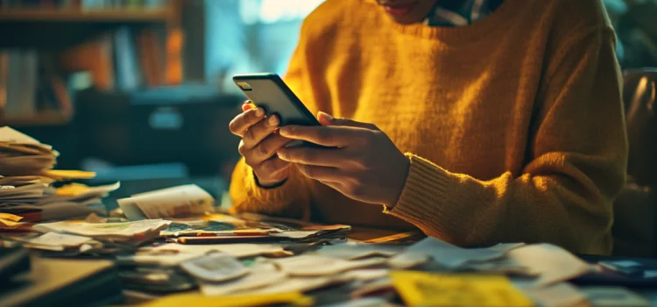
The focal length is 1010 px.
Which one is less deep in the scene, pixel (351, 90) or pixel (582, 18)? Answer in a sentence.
In the depth comparison of pixel (351, 90) and pixel (582, 18), the closer one is pixel (582, 18).
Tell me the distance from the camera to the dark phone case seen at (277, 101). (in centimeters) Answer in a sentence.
Looking through the camera, the dark phone case seen at (277, 101) is about 122 centimeters away.
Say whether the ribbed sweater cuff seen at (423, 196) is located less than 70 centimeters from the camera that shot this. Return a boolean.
false
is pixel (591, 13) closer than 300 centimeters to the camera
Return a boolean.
true
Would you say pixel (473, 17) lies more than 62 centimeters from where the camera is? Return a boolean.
true
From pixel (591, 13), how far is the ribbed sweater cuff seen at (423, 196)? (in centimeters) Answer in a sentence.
A string stretched from pixel (591, 13) to the ribbed sweater cuff seen at (423, 196) would measure 36 centimeters.
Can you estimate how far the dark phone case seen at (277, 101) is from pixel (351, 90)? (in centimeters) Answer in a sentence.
As the crow flies, pixel (351, 90) to the dark phone case seen at (277, 101) is 37 centimeters.
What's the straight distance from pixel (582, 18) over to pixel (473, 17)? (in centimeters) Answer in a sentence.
Pixel (473, 17) lies at a distance from pixel (582, 18) of about 17 centimeters.
